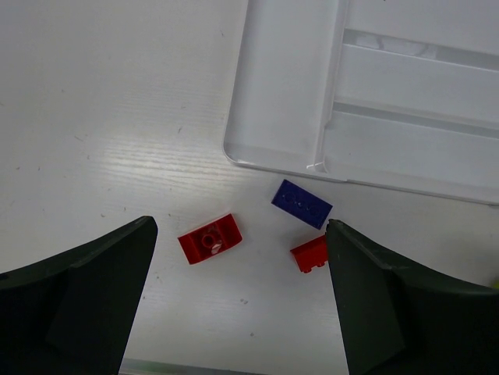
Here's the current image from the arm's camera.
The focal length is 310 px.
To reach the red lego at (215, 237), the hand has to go left.
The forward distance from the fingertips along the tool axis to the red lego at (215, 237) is 8.0 centimeters.
